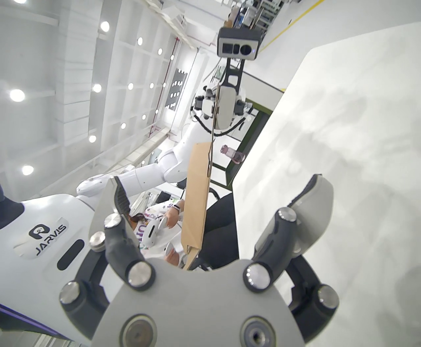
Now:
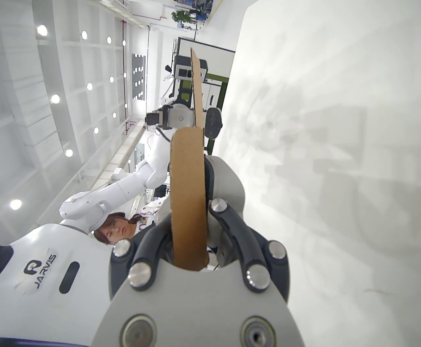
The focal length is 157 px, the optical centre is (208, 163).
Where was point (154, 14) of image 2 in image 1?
[206, 39]
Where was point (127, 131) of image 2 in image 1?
[150, 135]
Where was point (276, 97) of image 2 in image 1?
[331, 131]
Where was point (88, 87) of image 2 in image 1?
[129, 86]
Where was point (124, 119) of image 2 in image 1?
[151, 123]
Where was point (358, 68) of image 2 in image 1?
out of view
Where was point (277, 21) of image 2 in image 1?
[343, 65]
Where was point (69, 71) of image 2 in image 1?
[117, 68]
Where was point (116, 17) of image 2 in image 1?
[172, 34]
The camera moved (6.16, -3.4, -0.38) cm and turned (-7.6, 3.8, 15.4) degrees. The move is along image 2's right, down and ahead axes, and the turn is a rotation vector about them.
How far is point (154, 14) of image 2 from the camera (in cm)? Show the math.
Match in image 1: (206, 39)
Lens distortion: too large to triangulate
Estimated depth ~ 497.8 cm
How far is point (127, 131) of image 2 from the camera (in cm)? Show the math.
Match in image 1: (150, 135)
Lens distortion: small
Without the rotation = (150, 135) rotated by (7.6, -3.8, -15.4) degrees = (128, 131)
Disparity in x = 128 - 127 = 1 px, too small to triangulate
Estimated depth ~ 630.7 cm
